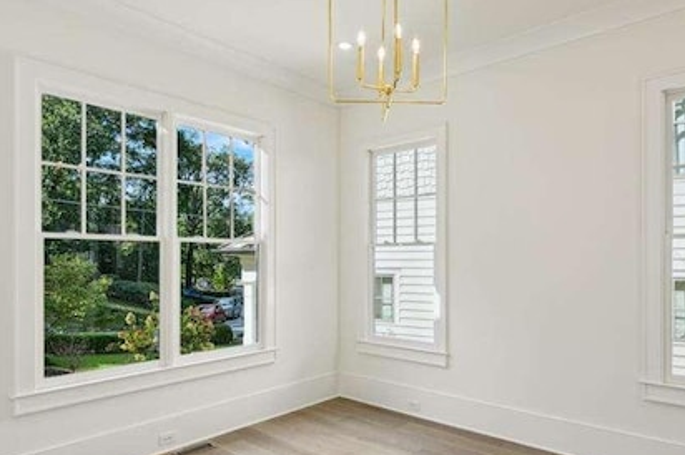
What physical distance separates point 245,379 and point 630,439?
9.66 ft

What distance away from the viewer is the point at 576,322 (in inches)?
133

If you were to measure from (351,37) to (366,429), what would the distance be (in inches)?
122

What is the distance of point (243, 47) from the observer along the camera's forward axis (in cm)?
407

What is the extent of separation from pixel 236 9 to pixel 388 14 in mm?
1024

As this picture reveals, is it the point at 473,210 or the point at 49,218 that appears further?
the point at 473,210

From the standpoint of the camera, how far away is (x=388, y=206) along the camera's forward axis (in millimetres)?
4775

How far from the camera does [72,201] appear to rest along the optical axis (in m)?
3.37

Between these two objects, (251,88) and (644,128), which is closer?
(644,128)

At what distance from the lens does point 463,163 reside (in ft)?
13.5

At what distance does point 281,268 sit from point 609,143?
2.85 m

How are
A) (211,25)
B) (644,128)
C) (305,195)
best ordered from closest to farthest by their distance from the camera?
(644,128) < (211,25) < (305,195)

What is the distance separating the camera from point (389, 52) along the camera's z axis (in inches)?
163

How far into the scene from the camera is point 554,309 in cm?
349

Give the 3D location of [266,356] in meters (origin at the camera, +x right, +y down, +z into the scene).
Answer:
(-0.65, 1.14, 4.38)

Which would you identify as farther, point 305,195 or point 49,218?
point 305,195

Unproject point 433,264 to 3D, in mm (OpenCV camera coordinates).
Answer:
(812, 337, 4346)

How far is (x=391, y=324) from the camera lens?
468 centimetres

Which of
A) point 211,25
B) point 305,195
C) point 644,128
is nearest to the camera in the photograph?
point 644,128

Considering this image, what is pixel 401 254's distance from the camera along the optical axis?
4.63 metres

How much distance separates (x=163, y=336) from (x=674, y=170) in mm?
3711

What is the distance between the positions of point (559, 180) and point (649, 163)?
59cm

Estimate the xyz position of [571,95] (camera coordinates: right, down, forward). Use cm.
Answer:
(165, -95, 350)
